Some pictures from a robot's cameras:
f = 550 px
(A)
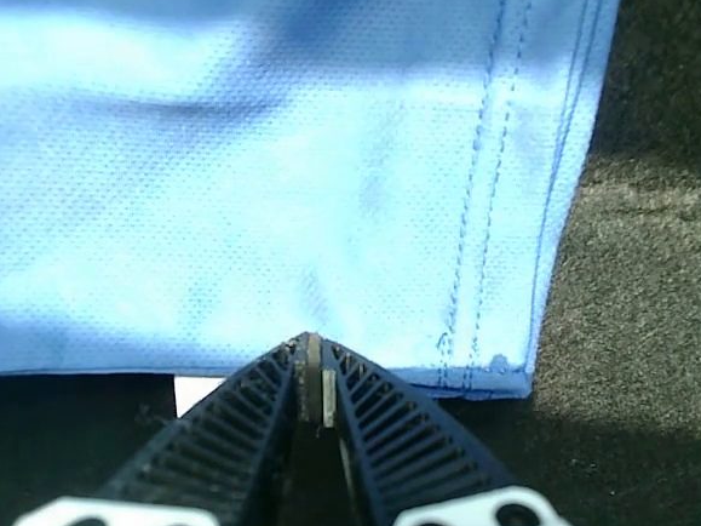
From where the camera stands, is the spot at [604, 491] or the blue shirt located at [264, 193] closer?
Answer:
The blue shirt located at [264, 193]
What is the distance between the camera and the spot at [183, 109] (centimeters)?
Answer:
About 13.6 cm
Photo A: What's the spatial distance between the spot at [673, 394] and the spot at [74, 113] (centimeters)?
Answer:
About 18.0 cm
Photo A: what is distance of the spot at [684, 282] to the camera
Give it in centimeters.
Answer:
About 15.5 cm
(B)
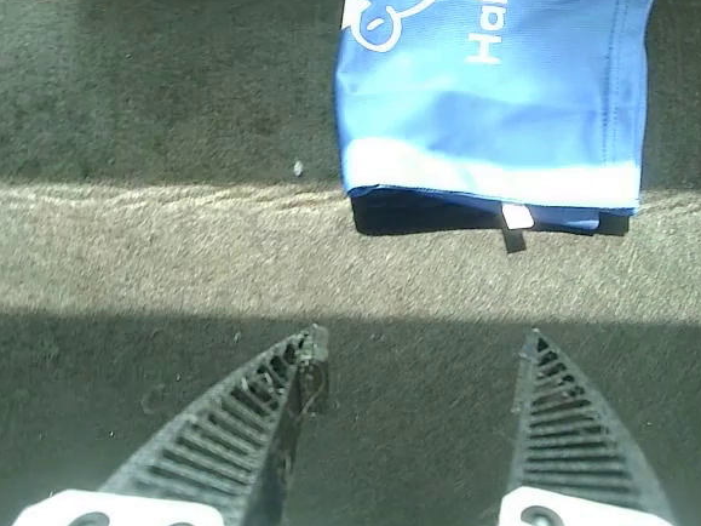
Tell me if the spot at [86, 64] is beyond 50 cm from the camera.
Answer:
No
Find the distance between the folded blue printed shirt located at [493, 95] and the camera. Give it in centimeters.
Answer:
About 32.0 cm
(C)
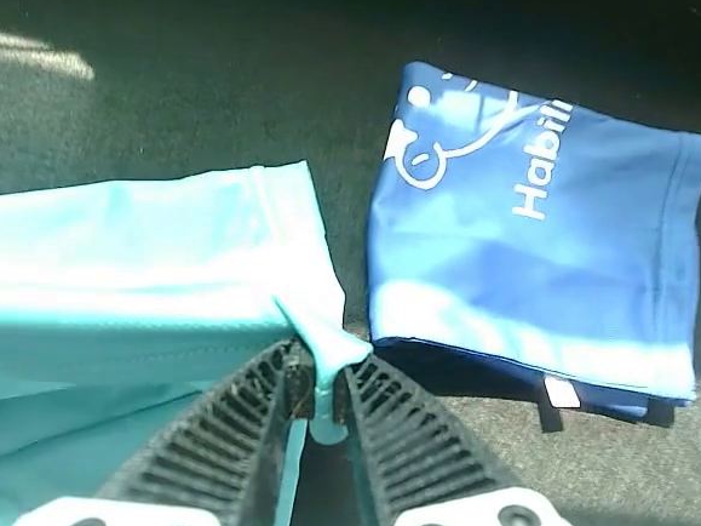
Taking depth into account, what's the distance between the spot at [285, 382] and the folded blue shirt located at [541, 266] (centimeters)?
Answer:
About 19.5 cm
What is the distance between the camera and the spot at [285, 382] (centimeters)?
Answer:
About 12.1 cm
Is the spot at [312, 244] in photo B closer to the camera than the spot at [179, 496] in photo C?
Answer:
No
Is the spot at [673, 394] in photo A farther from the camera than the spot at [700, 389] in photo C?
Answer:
No
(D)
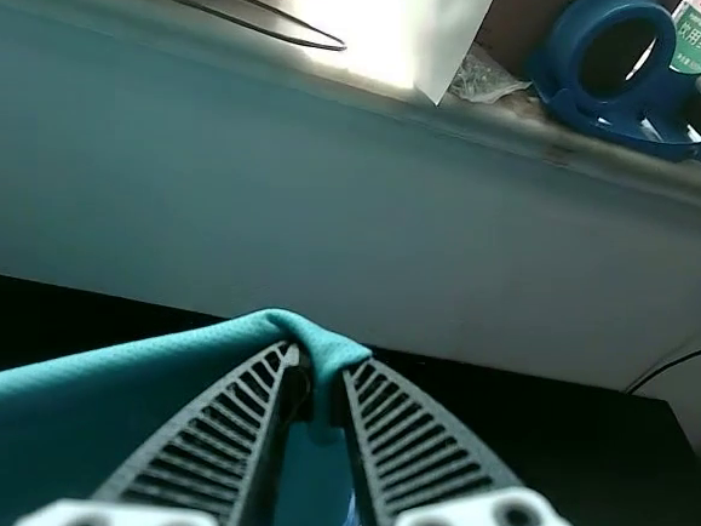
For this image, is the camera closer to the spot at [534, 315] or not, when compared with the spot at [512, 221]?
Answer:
No
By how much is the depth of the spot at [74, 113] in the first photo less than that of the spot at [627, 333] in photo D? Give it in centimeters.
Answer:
42.6 cm
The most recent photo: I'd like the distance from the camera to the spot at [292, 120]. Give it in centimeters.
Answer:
About 39.6 cm
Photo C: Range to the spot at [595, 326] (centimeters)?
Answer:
About 27.6 cm
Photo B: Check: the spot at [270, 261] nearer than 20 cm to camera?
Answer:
No
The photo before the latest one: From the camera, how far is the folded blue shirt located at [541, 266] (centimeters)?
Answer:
About 28.0 cm
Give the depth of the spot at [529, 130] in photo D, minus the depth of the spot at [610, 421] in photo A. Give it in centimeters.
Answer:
24.5 cm
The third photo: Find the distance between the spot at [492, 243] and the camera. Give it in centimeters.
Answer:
About 27.4 cm
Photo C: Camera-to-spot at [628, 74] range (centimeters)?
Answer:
About 36.4 cm
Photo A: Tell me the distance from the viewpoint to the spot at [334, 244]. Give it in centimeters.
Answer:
About 14.2 cm
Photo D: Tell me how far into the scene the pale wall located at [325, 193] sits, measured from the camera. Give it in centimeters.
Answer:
About 44.0 cm
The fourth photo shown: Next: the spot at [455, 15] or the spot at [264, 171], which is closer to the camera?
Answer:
The spot at [455, 15]
